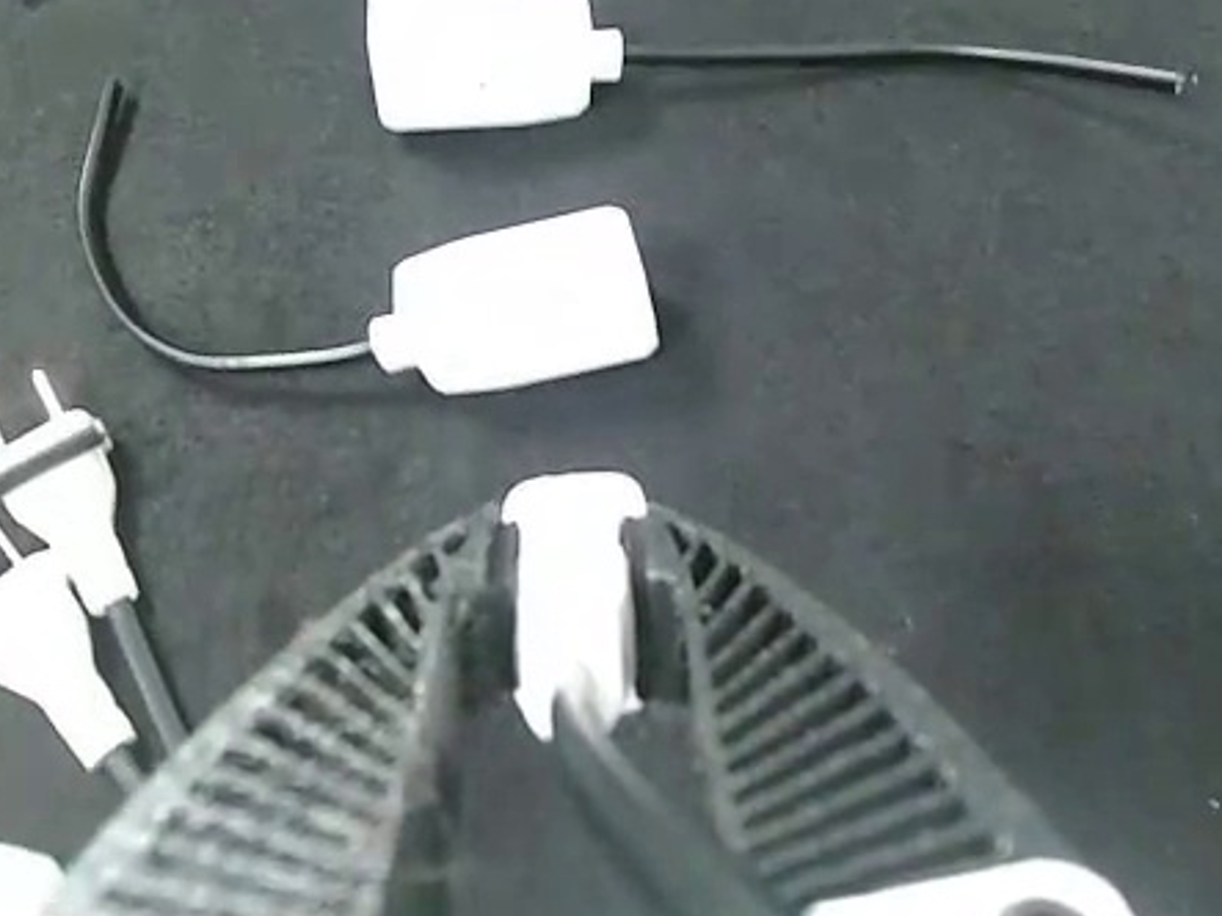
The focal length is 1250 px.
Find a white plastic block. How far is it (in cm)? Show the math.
Position in the image: (572, 622)
Opposite edges: (514, 609), (632, 602)
Apparent size = sqrt((632 - 514)**2 + (609 - 602)**2) = 118 px
True size ~ 1.2 cm
Distance from the camera = focal length * true size / apparent size = 1250 * 1.2 / 118 = 12.7 cm
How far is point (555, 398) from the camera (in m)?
0.253
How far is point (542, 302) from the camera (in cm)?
23.8
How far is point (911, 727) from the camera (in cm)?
9.7
